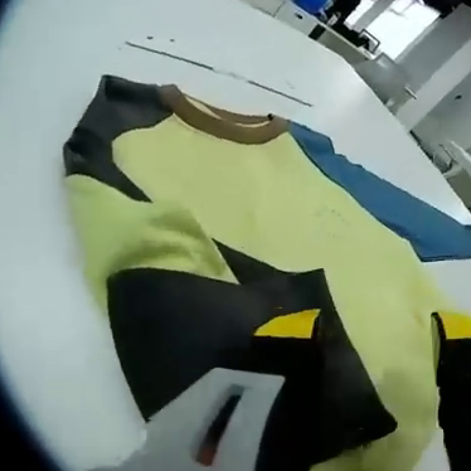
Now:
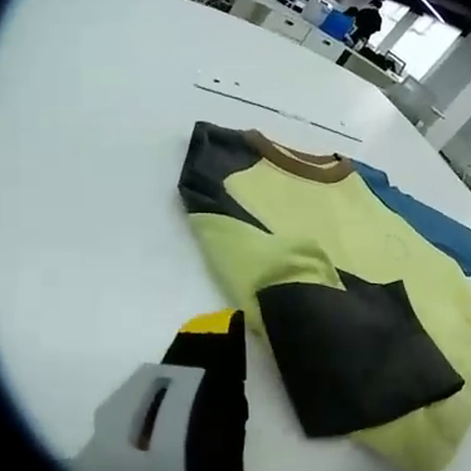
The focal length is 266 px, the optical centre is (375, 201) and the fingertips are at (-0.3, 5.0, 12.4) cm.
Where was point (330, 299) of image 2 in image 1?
[201, 295]
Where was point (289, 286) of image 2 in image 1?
[142, 273]
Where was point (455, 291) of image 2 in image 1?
[404, 280]
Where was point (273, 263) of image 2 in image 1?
[127, 240]
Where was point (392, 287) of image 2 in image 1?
[308, 278]
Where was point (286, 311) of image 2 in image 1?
[135, 308]
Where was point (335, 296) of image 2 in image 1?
[213, 290]
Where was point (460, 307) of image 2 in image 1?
[409, 301]
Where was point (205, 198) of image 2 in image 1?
[76, 156]
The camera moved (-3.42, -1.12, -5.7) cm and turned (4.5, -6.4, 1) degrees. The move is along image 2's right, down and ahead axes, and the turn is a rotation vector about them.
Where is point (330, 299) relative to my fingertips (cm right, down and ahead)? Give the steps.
In image 1: (201, 295)
Lens distortion: too large to triangulate
Depth ≈ 14.3 cm
Right of the camera ≈ -2.6 cm
Down from the camera ≈ 5.6 cm
Offset = (right, down, depth) − fingertips = (-2.6, 5.6, 14.3) − (-0.3, 5.0, 12.4) = (-2.3, 0.6, 1.9) cm
If I closed now, would that point be between the fingertips? no
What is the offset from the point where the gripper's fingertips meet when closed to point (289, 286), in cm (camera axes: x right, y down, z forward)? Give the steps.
In image 1: (142, 273)
Lens distortion: too large to triangulate
Depth ≈ 13.2 cm
Right of the camera ≈ -4.6 cm
Down from the camera ≈ 4.6 cm
Offset = (right, down, depth) − fingertips = (-4.6, 4.6, 13.2) − (-0.3, 5.0, 12.4) = (-4.3, -0.4, 0.8) cm
If I closed now, would that point be between the fingertips? maybe
